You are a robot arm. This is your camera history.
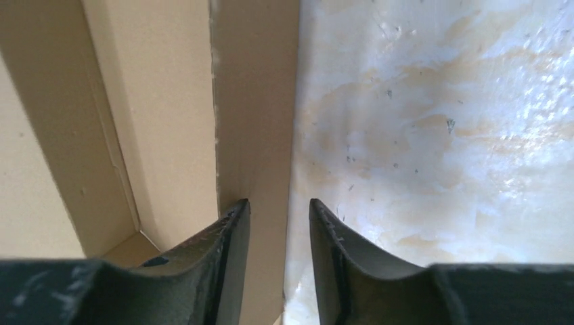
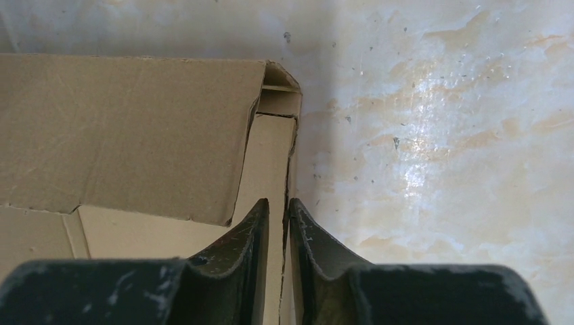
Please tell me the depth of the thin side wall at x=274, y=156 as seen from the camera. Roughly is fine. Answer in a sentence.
The thin side wall at x=274, y=156 sits 18 centimeters from the camera.
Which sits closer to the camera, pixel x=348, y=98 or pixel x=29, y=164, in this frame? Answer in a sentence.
Of pixel x=29, y=164 and pixel x=348, y=98, the one nearer the lens is pixel x=29, y=164.
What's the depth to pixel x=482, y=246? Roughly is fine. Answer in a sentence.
Seen from the camera, pixel x=482, y=246 lies at a depth of 18 centimeters.
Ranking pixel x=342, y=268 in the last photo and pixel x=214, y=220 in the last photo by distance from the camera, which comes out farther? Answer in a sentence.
When pixel x=342, y=268 in the last photo and pixel x=214, y=220 in the last photo are compared by camera distance, the farther is pixel x=214, y=220 in the last photo.
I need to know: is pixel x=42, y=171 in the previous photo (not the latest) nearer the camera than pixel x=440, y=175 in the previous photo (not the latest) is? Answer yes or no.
No
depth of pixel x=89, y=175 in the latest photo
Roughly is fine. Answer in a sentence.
The distance from the camera to pixel x=89, y=175 in the latest photo comes out to 10 centimeters.
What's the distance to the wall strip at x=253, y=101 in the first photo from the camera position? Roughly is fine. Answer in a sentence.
Looking through the camera, the wall strip at x=253, y=101 in the first photo is about 14 centimeters away.
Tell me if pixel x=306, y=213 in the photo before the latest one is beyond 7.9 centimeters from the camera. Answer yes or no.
Yes
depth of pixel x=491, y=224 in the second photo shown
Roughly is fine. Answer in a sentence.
In camera coordinates, pixel x=491, y=224 in the second photo shown has a depth of 17 centimeters.
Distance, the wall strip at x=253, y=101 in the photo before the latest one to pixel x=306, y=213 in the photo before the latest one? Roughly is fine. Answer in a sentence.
The distance of the wall strip at x=253, y=101 in the photo before the latest one from pixel x=306, y=213 in the photo before the latest one is about 9 centimeters.
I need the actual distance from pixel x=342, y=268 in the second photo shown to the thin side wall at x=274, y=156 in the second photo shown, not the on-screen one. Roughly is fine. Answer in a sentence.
From pixel x=342, y=268 in the second photo shown to the thin side wall at x=274, y=156 in the second photo shown it is 12 centimeters.
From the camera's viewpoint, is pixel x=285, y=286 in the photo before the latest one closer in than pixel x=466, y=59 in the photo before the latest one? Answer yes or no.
No
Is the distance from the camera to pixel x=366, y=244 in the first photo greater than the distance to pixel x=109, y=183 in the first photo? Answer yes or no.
No
